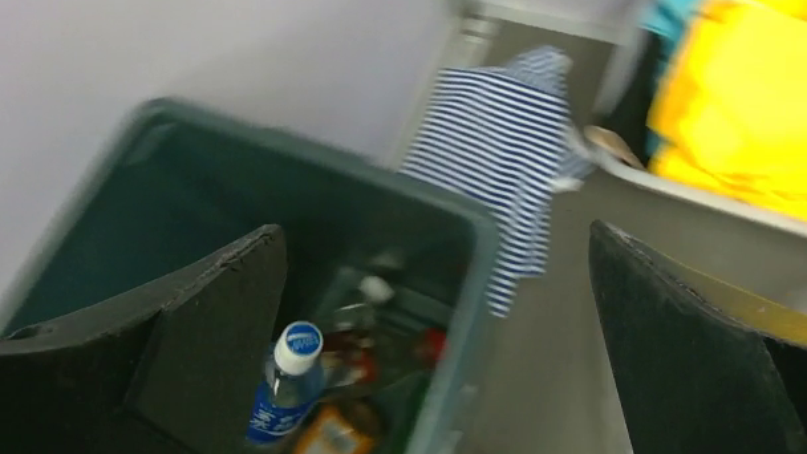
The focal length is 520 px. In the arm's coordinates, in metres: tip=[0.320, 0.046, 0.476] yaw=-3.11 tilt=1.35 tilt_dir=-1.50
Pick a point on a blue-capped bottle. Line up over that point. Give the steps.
Blue-capped bottle: at (284, 381)
Spot straight below the gripper: (481, 316)
Offset right in the image ≈ -0.189 m
Offset up in the image ≈ -0.013 m
Image right, in the arm's axes = (cos(yaw), sin(yaw)) = (cos(-3.11), sin(-3.11)) = (-1.000, -0.032)
Image up, in the arm's axes = (-sin(yaw), cos(yaw)) = (0.032, -1.000)
Move = offset right × image right + offset up × image up = -0.189 × (-1.000, -0.032) + (-0.013) × (0.032, -1.000) = (0.189, 0.019) m
New position = tip + move = (0.320, 0.046) + (0.189, 0.019) = (0.509, 0.065) m
Length of the move = √(0.189² + 0.019²) = 0.190 m
Lined up before moving (within 0.02 m)? 0.190 ≥ 0.02, so no
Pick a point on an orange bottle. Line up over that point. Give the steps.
Orange bottle: at (325, 448)
Spot straight below the gripper: (481, 316)
Offset right in the image ≈ -0.178 m
Offset up in the image ≈ -0.064 m
Image right, in the arm's axes = (cos(yaw), sin(yaw)) = (cos(-3.11), sin(-3.11)) = (-1.000, -0.032)
Image up, in the arm's axes = (-sin(yaw), cos(yaw)) = (0.032, -1.000)
Move = offset right × image right + offset up × image up = -0.178 × (-1.000, -0.032) + (-0.064) × (0.032, -1.000) = (0.176, 0.070) m
New position = tip + move = (0.320, 0.046) + (0.176, 0.070) = (0.496, 0.116) m
Length of the move = √(0.176² + 0.070²) = 0.189 m
Lined up before moving (within 0.02 m)? 0.189 ≥ 0.02, so no
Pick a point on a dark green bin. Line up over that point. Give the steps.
Dark green bin: at (332, 163)
Spot straight below the gripper: (481, 316)
Offset right in the image ≈ -0.081 m
Offset up in the image ≈ 0.088 m
Image right, in the arm's axes = (cos(yaw), sin(yaw)) = (cos(-3.11), sin(-3.11)) = (-1.000, -0.032)
Image up, in the arm's axes = (-sin(yaw), cos(yaw)) = (0.032, -1.000)
Move = offset right × image right + offset up × image up = -0.081 × (-1.000, -0.032) + 0.088 × (0.032, -1.000) = (0.084, -0.085) m
New position = tip + move = (0.320, 0.046) + (0.084, -0.085) = (0.404, -0.039) m
Length of the move = √(0.084² + (-0.085)²) = 0.120 m
Lined up before moving (within 0.02 m)? 0.120 ≥ 0.02, so no
